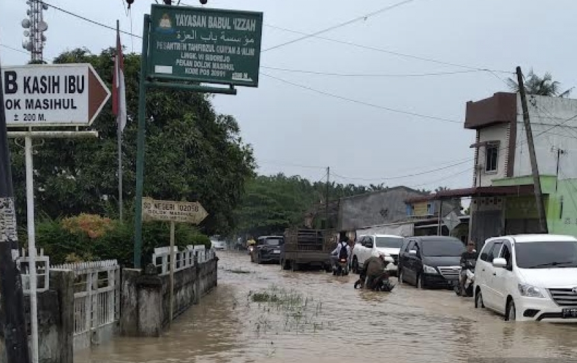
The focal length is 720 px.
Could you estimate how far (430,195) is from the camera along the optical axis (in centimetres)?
3690

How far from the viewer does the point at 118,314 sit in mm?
11083

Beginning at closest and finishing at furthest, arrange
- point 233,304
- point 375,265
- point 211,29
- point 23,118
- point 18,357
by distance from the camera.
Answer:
point 18,357 → point 23,118 → point 211,29 → point 233,304 → point 375,265

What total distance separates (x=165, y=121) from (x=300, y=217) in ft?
164

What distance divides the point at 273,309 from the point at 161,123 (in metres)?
14.0

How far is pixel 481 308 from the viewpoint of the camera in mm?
15078

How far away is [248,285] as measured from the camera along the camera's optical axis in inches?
926

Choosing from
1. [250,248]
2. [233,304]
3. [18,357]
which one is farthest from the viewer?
[250,248]

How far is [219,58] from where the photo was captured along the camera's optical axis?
13.0 metres

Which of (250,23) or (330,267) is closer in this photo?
(250,23)

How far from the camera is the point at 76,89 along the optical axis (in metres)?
6.77

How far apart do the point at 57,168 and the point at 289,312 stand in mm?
15049

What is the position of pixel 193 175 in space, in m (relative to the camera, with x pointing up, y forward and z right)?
(0.22, 26.33, -3.44)

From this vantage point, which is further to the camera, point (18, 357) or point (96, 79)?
point (96, 79)

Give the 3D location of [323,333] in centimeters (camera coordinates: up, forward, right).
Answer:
(-248, 1166, 58)

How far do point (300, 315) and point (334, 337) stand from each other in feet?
8.67

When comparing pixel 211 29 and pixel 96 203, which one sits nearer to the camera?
pixel 211 29

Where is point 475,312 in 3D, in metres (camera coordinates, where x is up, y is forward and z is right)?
(-2.71, 14.71, 3.89)

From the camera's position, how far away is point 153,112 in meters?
27.2

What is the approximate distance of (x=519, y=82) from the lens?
23764mm

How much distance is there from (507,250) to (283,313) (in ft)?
14.9

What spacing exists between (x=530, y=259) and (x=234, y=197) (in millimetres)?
18400

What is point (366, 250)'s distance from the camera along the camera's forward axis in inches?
1137
